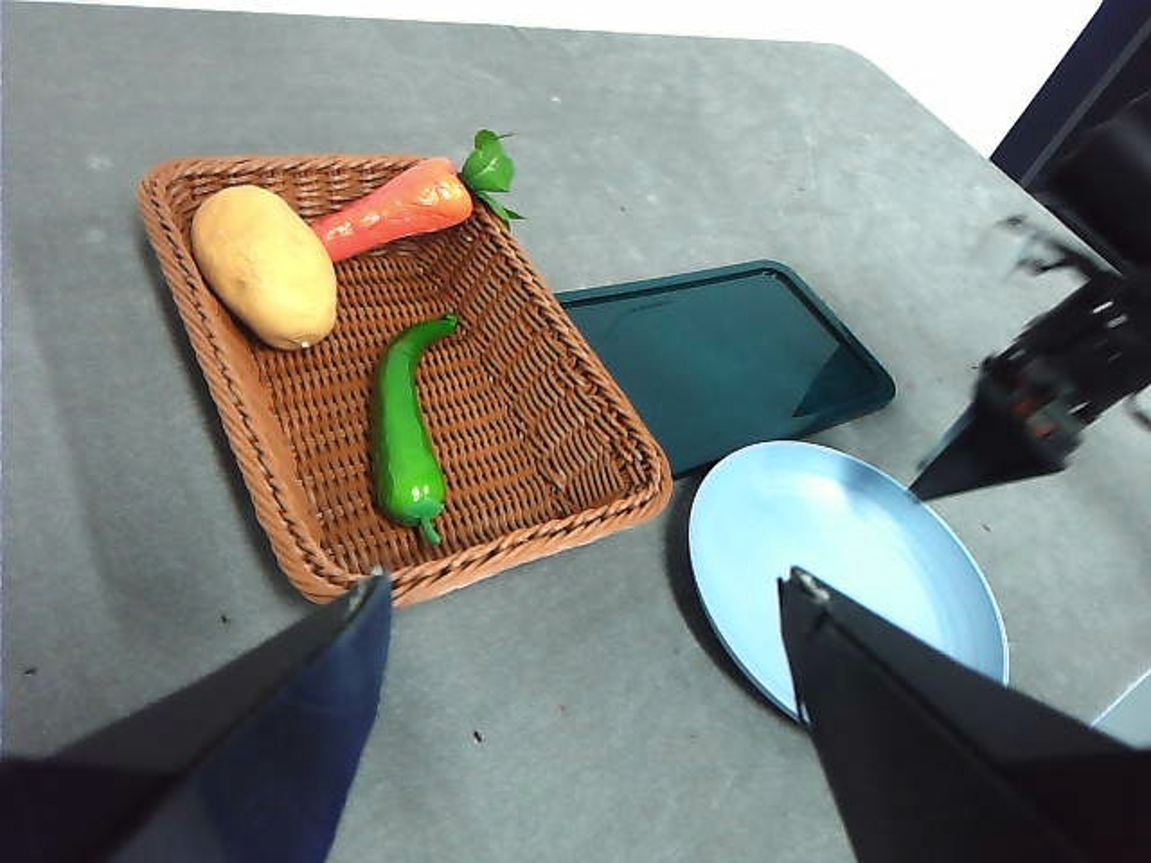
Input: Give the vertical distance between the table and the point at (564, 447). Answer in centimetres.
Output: about 2.8 centimeters
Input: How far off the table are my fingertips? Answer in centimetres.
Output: about 25.0 centimeters
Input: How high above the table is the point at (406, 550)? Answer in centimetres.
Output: about 1.6 centimeters
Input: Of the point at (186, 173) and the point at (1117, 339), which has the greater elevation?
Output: the point at (1117, 339)
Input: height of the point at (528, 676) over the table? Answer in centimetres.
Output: about 0.0 centimeters
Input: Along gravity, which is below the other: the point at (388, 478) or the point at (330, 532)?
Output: the point at (330, 532)
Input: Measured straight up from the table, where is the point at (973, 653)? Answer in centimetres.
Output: about 1.5 centimeters
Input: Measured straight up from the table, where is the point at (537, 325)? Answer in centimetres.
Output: about 5.3 centimeters
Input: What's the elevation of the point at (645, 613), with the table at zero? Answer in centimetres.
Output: about 0.0 centimeters
